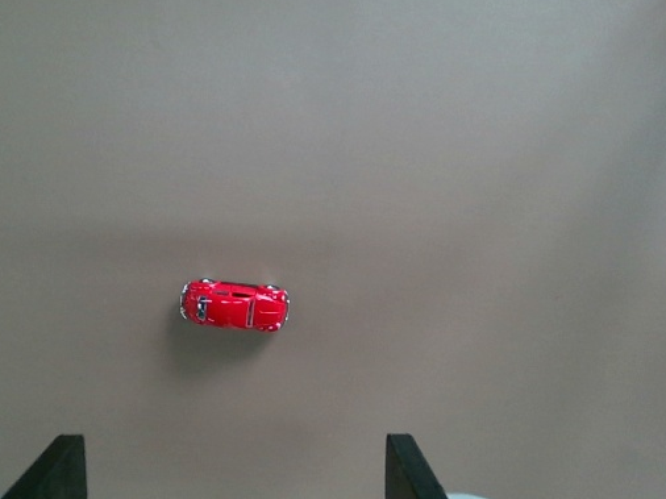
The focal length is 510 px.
Q1. how far left or right do the fingers have to go to be in line with the red beetle toy
A1. Left: 4.0 cm

Q2. What is the depth gap between the gripper fingertips and the red beetle toy, along the approach direction only?
A2. 34.9 cm

